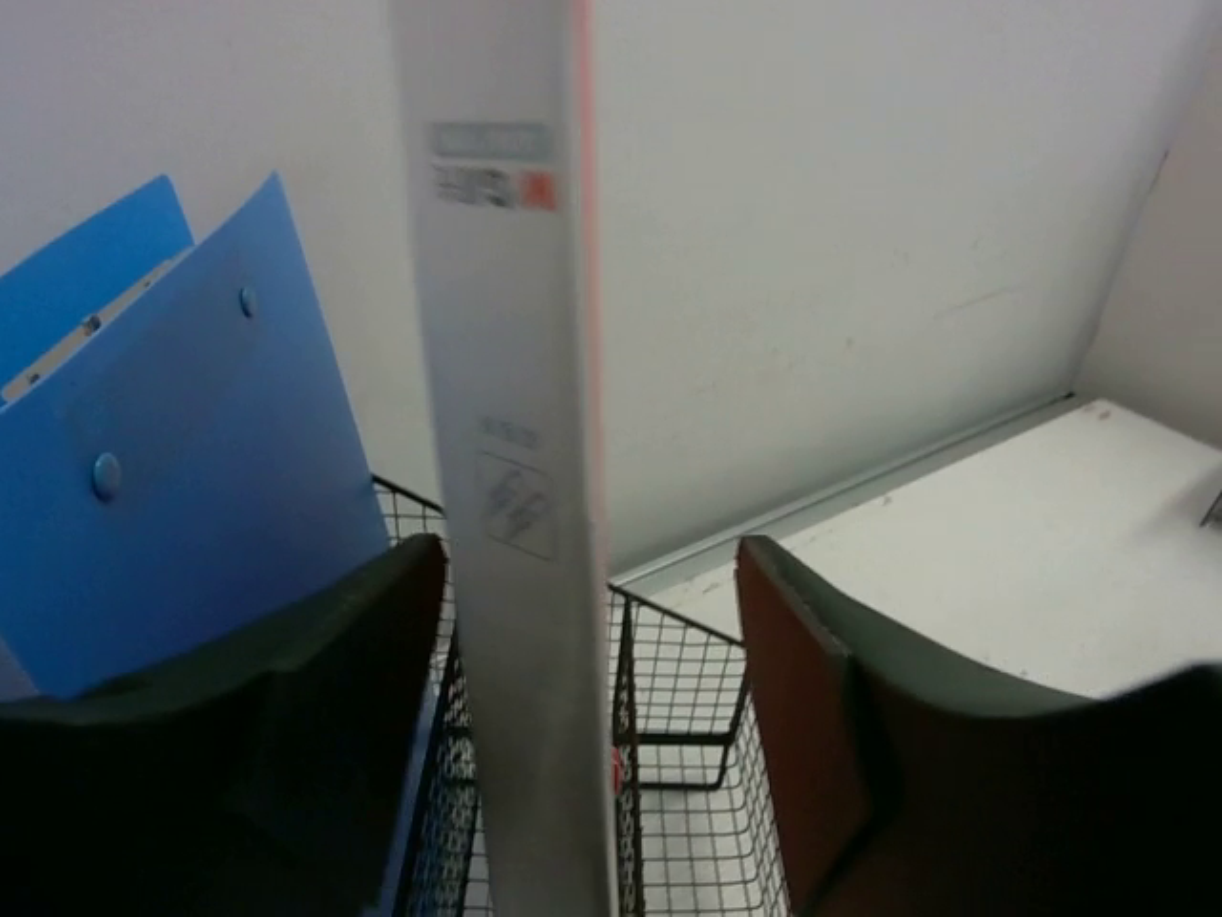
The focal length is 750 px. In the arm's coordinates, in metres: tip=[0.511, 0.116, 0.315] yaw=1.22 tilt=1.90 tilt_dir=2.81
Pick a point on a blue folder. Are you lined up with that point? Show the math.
Blue folder: at (184, 459)
Spot straight below the gripper: below the image
Offset right in the image ≈ -0.090 m
Offset up in the image ≈ 0.021 m
Image right, in the arm's axes = (cos(yaw), sin(yaw)) = (cos(1.22), sin(1.22)) = (0.344, 0.939)
Image up, in the arm's axes = (-sin(yaw), cos(yaw)) = (-0.939, 0.344)
Move = offset right × image right + offset up × image up = -0.090 × (0.344, 0.939) + 0.021 × (-0.939, 0.344) = (-0.051, -0.077) m
Target = tip + move = (0.511, 0.116) + (-0.051, -0.077) = (0.460, 0.039) m
Distance to move = √((-0.051)² + (-0.077)²) = 0.092 m
Lined up (within 0.02 m)? 0.092 ≥ 0.02, so no
